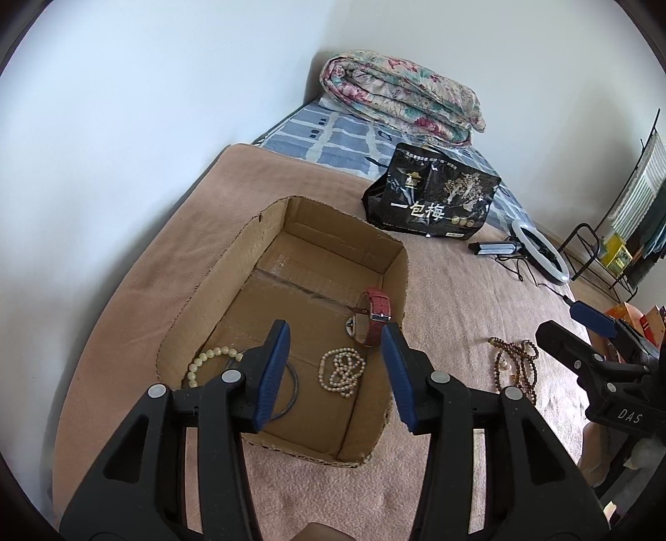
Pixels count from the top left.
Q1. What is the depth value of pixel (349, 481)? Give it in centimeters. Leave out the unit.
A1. 16.9

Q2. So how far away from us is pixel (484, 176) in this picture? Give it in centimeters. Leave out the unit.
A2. 37.7

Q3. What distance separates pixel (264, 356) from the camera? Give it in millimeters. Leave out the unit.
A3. 88

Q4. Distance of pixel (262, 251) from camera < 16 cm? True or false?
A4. False

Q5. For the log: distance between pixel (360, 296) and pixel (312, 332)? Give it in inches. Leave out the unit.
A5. 3.2

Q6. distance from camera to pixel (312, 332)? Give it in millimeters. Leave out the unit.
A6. 261

